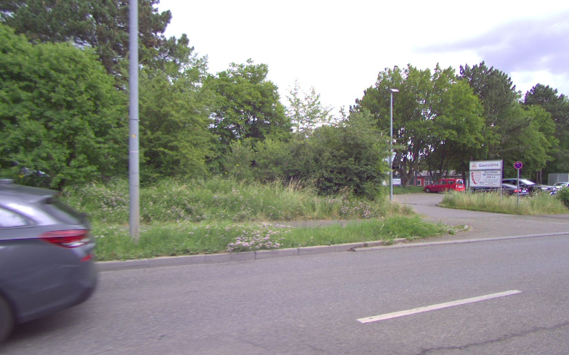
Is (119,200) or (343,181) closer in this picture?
(119,200)

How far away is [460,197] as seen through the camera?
23.7 m

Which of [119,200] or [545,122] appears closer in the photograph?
[119,200]

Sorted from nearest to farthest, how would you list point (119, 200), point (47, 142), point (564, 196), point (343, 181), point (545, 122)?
point (119, 200) → point (47, 142) → point (343, 181) → point (564, 196) → point (545, 122)

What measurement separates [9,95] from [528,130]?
5149 centimetres

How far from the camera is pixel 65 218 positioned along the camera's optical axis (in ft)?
10.4

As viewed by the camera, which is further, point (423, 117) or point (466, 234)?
point (423, 117)

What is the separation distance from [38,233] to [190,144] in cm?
1206

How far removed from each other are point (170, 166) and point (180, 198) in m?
2.84

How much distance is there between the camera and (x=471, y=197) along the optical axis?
23.0m

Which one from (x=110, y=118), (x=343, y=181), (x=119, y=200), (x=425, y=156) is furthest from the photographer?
(x=425, y=156)

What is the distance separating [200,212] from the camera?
11448mm

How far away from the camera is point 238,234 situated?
728cm

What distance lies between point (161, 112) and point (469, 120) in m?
34.4

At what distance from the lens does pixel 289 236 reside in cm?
784

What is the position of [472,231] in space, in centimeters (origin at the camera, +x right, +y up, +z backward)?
(608, -168, -1116)

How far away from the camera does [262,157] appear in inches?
660

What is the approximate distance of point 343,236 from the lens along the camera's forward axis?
27.9 ft

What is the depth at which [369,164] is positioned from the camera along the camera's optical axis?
15802 millimetres

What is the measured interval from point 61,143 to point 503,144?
157ft

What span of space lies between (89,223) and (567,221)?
1940 cm

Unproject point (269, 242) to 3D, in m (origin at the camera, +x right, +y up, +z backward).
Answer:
(-0.32, -1.32, -7.19)

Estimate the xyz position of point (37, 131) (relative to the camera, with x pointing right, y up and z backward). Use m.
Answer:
(-7.19, 1.30, -9.85)
